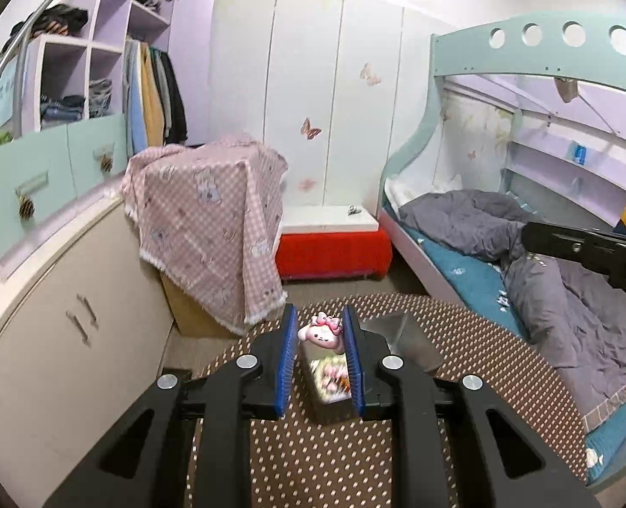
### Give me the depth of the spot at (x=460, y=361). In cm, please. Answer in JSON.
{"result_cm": 31.8}

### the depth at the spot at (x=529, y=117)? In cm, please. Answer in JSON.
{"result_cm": 130.8}

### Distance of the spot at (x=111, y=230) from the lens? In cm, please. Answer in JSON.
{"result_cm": 65.6}

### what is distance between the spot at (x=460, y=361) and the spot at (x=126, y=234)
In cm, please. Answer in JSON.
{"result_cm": 99.2}

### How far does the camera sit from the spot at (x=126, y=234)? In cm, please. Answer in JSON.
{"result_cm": 75.3}

